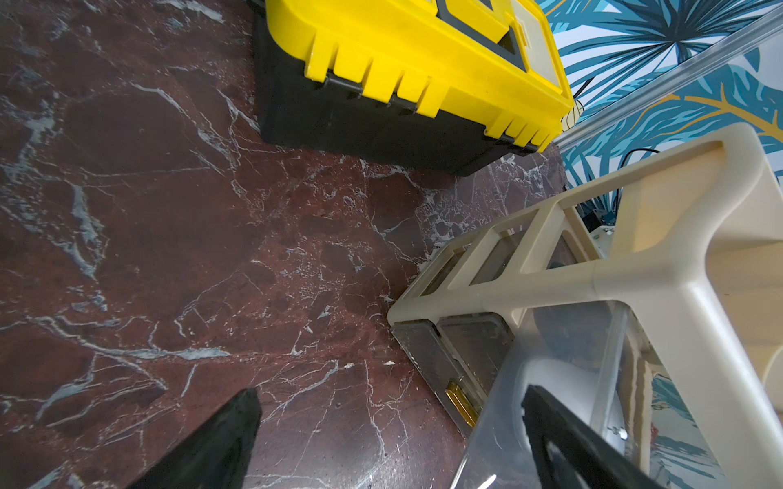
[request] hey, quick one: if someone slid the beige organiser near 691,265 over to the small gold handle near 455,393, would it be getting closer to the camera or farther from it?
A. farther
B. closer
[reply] A
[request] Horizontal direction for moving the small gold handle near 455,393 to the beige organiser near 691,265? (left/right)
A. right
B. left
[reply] A
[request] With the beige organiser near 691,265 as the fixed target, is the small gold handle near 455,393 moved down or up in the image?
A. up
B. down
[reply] A
